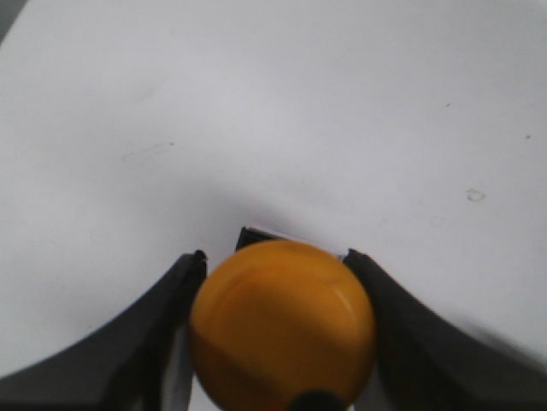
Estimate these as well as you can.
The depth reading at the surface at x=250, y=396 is 80 millimetres.
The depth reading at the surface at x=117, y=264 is 193 millimetres.
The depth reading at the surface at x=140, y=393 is 61 millimetres.
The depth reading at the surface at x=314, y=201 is 202 millimetres.
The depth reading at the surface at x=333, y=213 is 202 millimetres.
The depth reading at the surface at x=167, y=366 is 73 millimetres.
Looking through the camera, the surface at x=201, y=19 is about 199 millimetres away.
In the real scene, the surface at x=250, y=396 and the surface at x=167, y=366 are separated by 17 millimetres, point to point.
